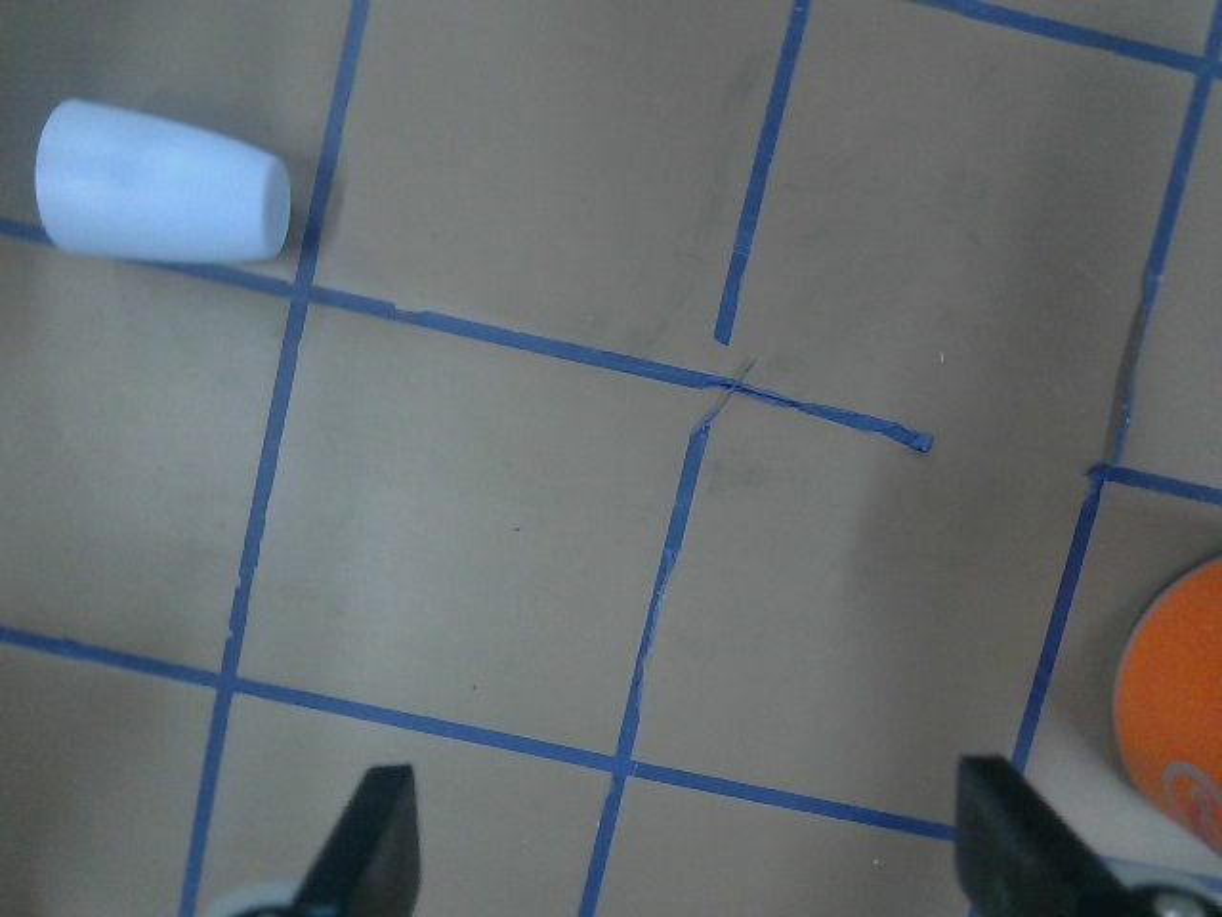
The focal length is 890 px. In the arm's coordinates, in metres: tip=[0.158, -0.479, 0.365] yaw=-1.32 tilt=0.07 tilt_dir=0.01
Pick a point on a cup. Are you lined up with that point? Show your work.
Cup: pixel (138, 186)
Where the gripper would land: (631, 537)
Offset right in the image ≈ -0.242 m
Offset up in the image ≈ 0.191 m
Image right, in the arm's axes = (cos(yaw), sin(yaw)) = (cos(-1.32), sin(-1.32)) = (0.248, -0.969)
Image up, in the arm's axes = (-sin(yaw), cos(yaw)) = (0.969, 0.248)
Move = offset right × image right + offset up × image up = -0.242 × (0.248, -0.969) + 0.191 × (0.969, 0.248) = (0.125, 0.282) m
Target = tip + move = (0.158, -0.479) + (0.125, 0.282) = (0.283, -0.197) m
Length of the move = √(0.125² + 0.282²) = 0.308 m
Lined up (within 0.02 m)? 0.308 ≥ 0.02, so no
